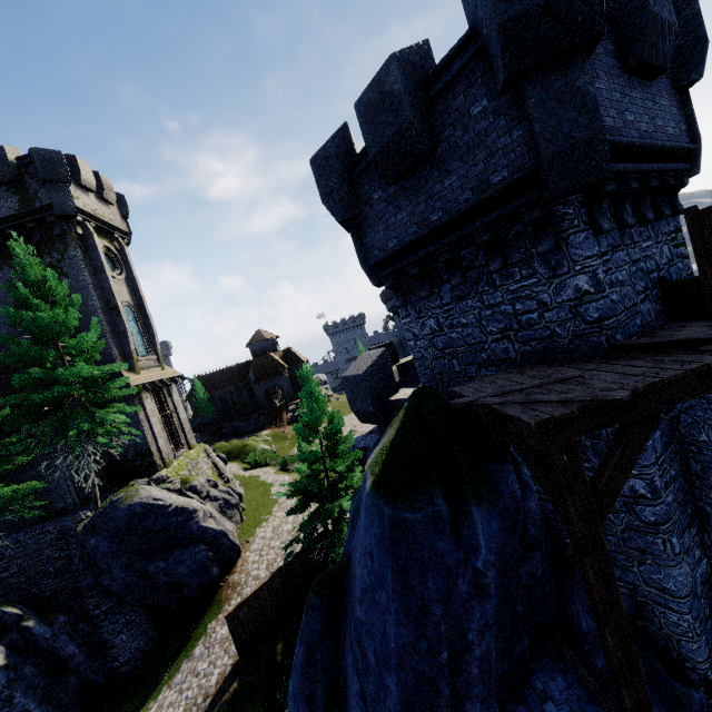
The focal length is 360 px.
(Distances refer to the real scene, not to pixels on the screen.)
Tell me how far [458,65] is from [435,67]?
2.10 ft

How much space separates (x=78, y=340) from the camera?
51.9ft

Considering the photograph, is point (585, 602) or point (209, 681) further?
point (209, 681)

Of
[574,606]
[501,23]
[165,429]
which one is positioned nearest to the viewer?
[501,23]

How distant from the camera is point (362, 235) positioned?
30.9ft

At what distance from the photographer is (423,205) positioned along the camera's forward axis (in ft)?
24.7

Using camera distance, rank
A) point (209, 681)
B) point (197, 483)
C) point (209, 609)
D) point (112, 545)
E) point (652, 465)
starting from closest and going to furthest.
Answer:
1. point (652, 465)
2. point (209, 681)
3. point (112, 545)
4. point (209, 609)
5. point (197, 483)

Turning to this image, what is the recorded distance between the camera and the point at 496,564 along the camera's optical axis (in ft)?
18.6

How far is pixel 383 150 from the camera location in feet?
24.1

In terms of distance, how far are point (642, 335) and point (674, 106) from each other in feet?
17.2

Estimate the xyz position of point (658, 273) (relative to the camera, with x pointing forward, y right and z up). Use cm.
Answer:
(720, 610, 168)

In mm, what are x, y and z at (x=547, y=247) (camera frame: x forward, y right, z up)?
(6062, 3268, 1847)

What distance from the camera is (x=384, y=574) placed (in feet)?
21.7

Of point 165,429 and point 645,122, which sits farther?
point 165,429

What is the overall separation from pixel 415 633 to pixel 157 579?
16.8 metres

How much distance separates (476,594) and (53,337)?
1893cm

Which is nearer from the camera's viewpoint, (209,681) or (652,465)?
(652,465)

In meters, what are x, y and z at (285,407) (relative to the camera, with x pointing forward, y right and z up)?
(58.38, -11.58, -8.48)

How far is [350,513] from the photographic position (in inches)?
465

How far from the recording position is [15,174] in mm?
20062

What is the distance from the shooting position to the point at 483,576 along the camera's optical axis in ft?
18.5

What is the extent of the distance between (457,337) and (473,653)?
19.3 feet

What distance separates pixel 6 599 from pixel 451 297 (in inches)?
1037
